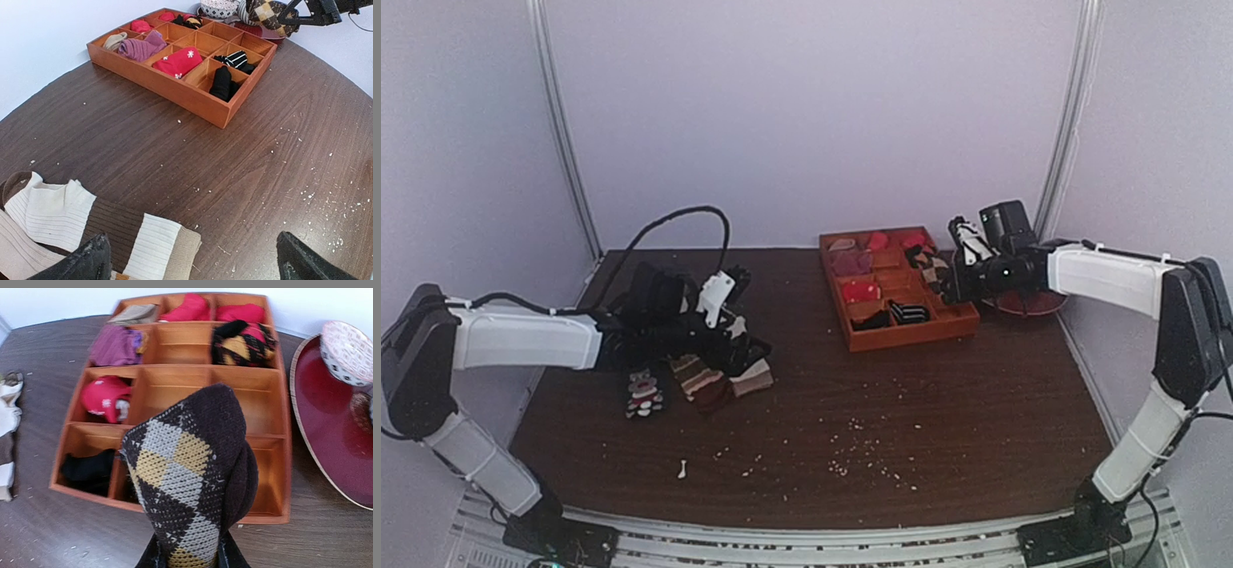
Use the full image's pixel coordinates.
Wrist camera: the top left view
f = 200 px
the striped socks at (70, 224) L-R distance from jaws = Left by 0.152 meters
the striped socks at (70, 224) depth along approach from the fingertips = 0.072 meters
